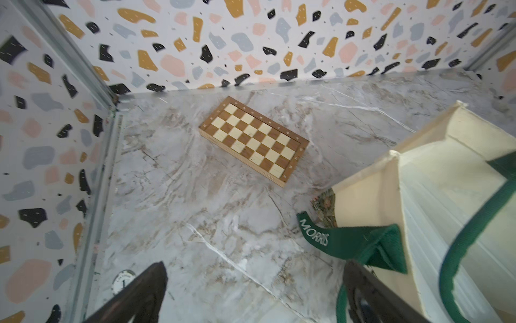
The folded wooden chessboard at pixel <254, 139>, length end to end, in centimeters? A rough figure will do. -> 23 cm
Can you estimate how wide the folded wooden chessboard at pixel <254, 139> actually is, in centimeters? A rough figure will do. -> 12 cm
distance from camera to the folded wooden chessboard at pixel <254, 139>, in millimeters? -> 415 mm
